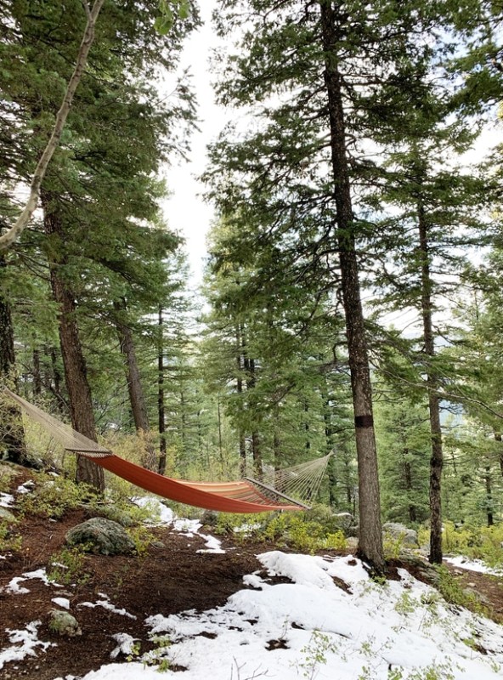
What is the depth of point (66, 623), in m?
2.330
